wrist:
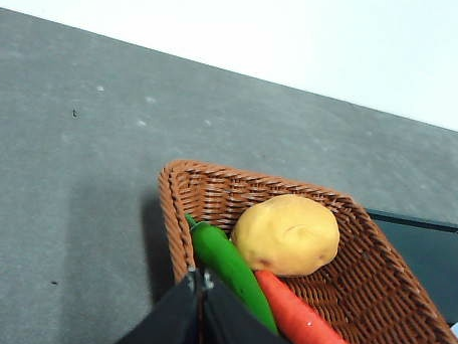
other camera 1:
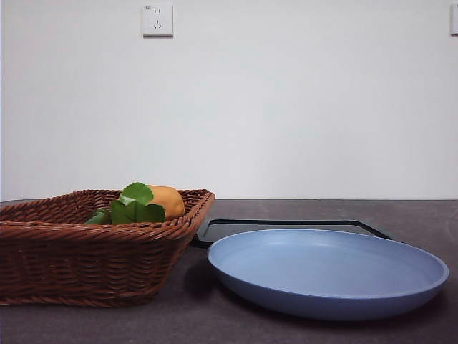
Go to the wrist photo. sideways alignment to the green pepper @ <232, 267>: 23 millimetres to the right.
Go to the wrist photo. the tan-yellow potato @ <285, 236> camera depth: 339 millimetres.
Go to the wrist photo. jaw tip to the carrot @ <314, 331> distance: 194 millimetres.
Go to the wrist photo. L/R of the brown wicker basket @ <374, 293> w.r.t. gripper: Right.
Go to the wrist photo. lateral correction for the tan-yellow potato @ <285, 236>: Right.
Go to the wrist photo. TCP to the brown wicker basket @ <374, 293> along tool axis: 197 millimetres.
